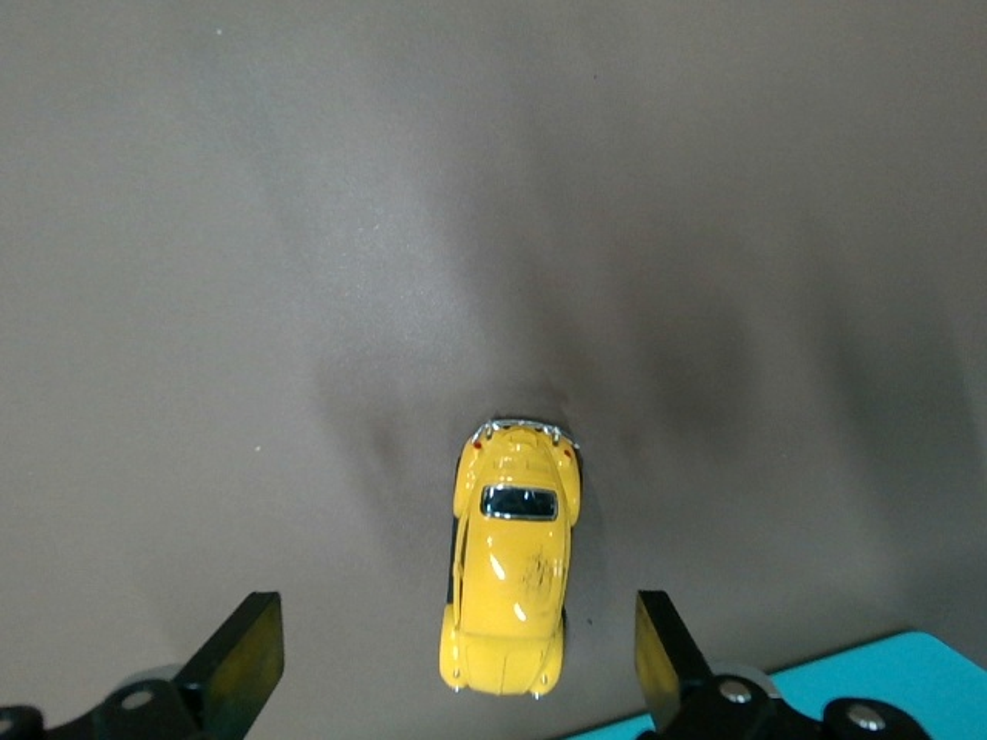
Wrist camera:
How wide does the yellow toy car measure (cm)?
4 cm
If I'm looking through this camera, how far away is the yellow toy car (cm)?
20 cm
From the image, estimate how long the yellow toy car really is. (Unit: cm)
10 cm
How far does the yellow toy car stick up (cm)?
4 cm
